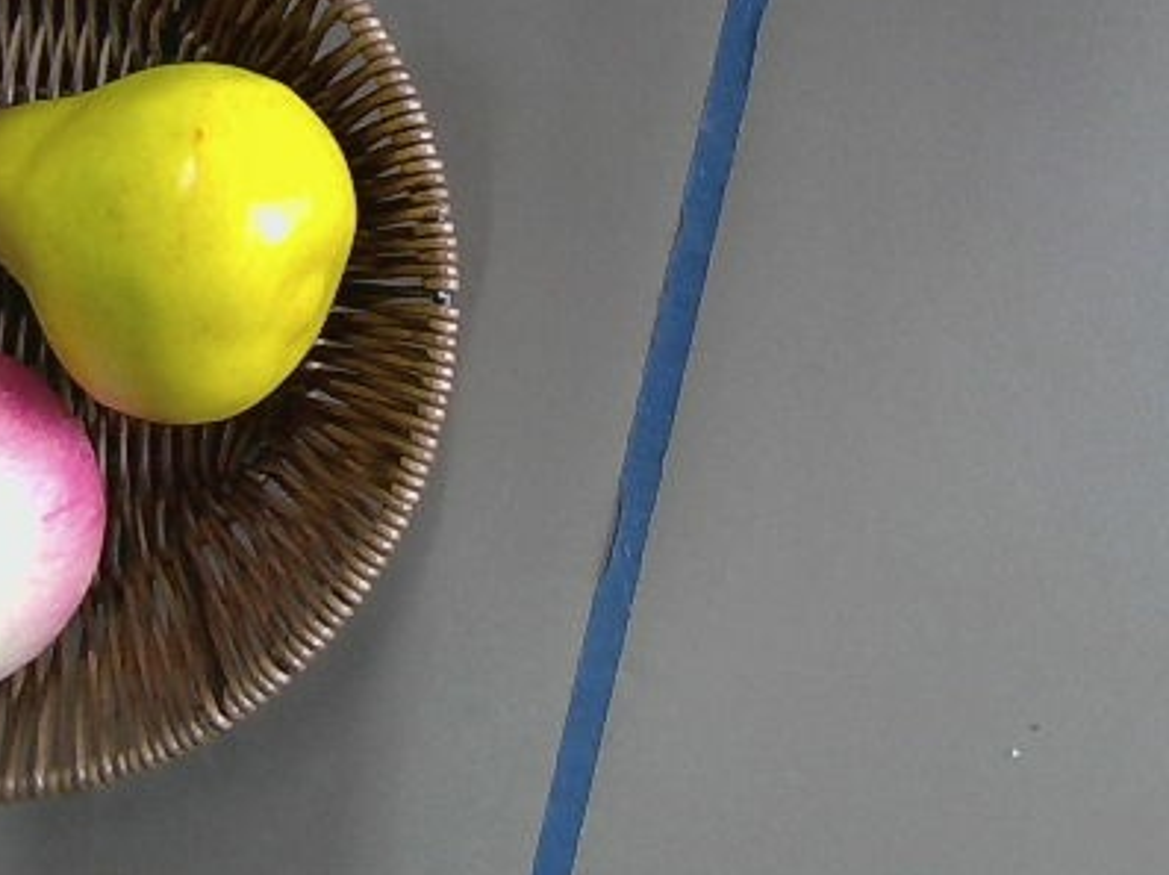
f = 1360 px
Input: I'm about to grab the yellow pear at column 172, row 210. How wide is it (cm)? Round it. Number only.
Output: 7
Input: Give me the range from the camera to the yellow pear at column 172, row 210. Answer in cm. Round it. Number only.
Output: 27
